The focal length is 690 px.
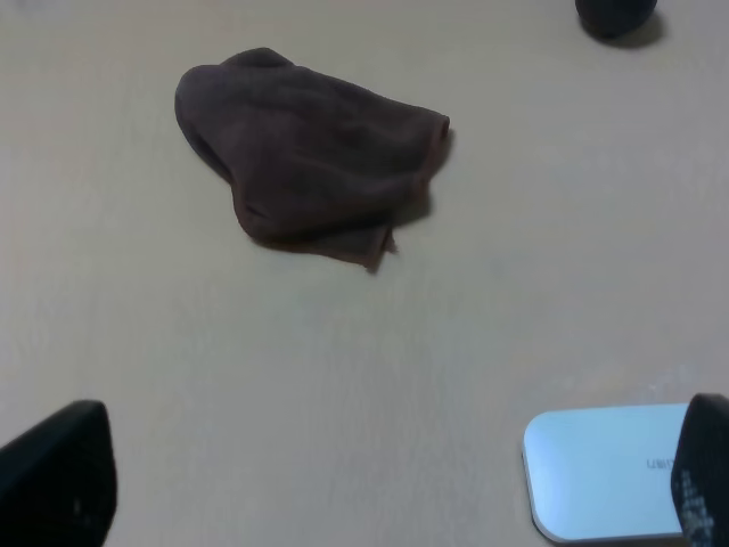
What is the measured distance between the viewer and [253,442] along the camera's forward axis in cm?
36.7

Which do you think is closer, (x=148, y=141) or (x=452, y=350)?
(x=452, y=350)

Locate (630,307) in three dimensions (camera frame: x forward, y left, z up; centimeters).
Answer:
(40.4, -15.5, -2.2)

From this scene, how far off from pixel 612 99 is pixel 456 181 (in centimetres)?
14.1

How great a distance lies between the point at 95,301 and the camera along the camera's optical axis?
0.430 metres

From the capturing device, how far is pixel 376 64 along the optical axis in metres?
0.542

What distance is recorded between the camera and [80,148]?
0.512 metres

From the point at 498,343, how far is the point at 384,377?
0.224 ft

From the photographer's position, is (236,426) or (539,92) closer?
(236,426)

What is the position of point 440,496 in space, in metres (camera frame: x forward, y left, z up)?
(0.344, -0.038, -0.112)

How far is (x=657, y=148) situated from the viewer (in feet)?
1.578

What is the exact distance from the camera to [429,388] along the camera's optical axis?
0.381 m

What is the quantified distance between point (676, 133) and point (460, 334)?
8.96 inches

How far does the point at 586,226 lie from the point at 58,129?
15.25 inches

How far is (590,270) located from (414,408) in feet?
0.465

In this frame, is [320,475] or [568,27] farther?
[568,27]

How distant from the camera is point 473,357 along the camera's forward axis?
0.391m

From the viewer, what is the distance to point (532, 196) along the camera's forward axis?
462mm

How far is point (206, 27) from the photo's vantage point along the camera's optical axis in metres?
0.579

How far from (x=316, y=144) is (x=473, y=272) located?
129 millimetres

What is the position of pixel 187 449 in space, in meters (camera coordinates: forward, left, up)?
(0.366, 0.092, -0.094)
